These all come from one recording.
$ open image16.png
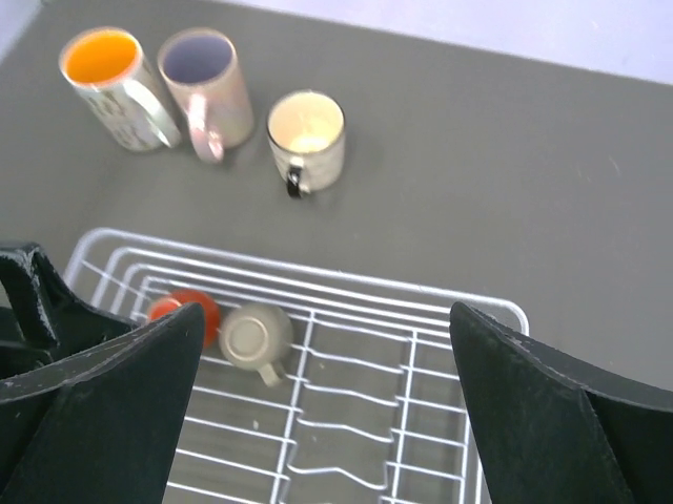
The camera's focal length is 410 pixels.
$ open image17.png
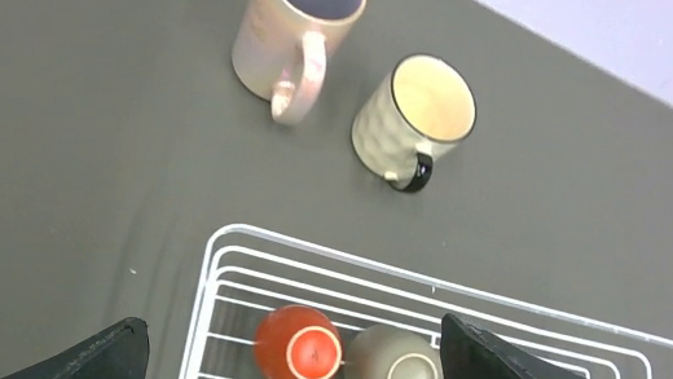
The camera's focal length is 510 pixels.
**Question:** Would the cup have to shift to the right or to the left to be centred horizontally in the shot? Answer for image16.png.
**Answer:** Right

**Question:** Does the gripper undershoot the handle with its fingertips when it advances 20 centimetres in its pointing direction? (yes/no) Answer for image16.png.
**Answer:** Yes

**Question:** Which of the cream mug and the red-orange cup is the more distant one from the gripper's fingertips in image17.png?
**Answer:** The cream mug

